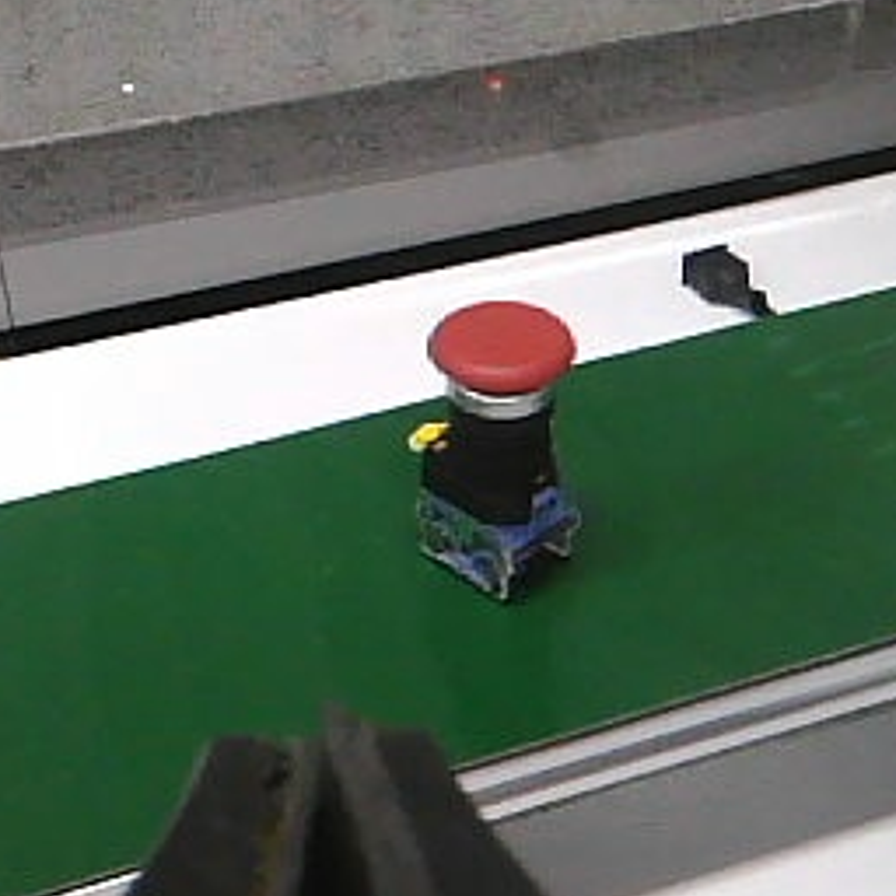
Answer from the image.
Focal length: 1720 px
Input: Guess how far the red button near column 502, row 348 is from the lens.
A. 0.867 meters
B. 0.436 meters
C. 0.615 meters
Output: B
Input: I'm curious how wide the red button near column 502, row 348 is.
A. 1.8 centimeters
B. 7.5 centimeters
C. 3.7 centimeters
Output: C
